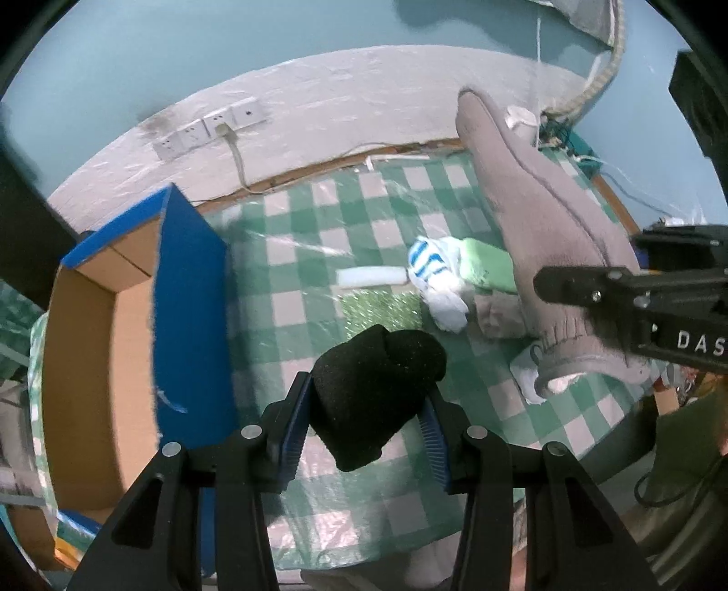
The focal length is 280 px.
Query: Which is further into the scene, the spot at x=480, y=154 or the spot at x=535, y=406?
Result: the spot at x=535, y=406
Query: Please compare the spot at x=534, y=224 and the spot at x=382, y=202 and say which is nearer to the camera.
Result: the spot at x=534, y=224
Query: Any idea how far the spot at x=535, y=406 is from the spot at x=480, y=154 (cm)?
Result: ~23.0 centimetres
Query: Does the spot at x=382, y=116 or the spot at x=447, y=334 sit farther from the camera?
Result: the spot at x=382, y=116
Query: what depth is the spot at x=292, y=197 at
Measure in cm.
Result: ~31.3 centimetres
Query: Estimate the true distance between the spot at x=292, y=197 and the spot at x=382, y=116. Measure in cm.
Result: ~64.8 centimetres
